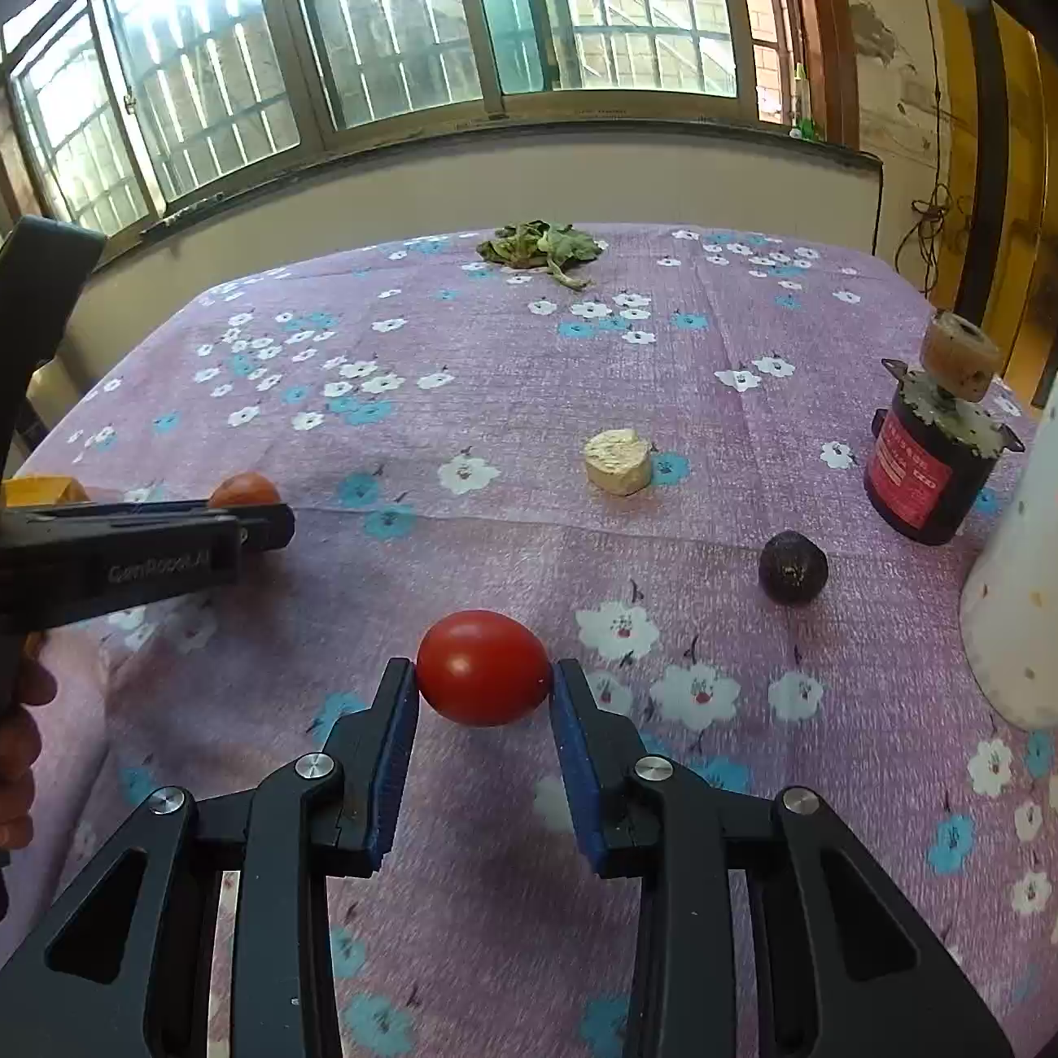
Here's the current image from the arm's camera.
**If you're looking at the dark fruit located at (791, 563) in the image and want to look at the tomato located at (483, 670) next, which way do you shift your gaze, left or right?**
left

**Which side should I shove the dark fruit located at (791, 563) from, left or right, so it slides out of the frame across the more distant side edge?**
right

